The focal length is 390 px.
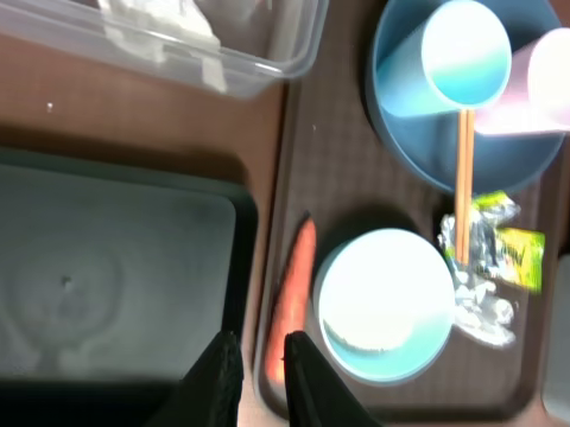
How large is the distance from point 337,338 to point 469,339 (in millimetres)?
151

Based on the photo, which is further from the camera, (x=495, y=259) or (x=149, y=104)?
(x=495, y=259)

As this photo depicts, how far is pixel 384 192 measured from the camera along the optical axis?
363 mm

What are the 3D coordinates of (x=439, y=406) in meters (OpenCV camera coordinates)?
(0.150, 0.188, 0.384)

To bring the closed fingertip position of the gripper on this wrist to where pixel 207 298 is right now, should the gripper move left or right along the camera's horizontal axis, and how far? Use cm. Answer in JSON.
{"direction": "left", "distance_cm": 5.7}

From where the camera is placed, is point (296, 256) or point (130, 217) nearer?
point (130, 217)

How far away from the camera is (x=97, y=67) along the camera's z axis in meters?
0.29

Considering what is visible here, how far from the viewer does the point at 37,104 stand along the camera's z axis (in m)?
0.28

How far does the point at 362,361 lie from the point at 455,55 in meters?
0.26

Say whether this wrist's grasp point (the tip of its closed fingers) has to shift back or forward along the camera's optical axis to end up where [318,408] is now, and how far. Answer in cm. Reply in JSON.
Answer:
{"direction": "back", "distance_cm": 3.4}

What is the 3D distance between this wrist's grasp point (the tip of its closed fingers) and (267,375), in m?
0.25

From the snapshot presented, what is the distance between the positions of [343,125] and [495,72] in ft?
0.39

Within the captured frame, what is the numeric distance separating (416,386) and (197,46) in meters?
0.35

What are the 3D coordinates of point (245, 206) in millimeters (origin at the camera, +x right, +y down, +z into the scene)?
(-34, -5, 319)

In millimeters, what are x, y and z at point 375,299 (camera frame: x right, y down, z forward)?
(79, 76, 344)

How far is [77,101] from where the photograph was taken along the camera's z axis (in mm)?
285

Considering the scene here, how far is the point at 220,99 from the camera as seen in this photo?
1.041 feet

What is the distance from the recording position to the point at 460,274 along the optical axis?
0.35 metres

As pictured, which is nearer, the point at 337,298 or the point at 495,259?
the point at 337,298

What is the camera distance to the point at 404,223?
370mm

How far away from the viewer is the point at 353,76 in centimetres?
35.2

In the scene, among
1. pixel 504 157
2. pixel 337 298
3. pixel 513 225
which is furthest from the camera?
pixel 513 225

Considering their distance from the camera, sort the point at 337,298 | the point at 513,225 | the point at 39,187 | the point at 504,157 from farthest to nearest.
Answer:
the point at 513,225 → the point at 504,157 → the point at 337,298 → the point at 39,187

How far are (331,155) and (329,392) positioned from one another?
29.4 cm

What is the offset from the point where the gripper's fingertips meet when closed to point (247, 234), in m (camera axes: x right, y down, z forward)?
(-0.024, -0.017, 0.227)

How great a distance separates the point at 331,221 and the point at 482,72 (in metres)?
0.16

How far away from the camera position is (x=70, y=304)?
0.28m
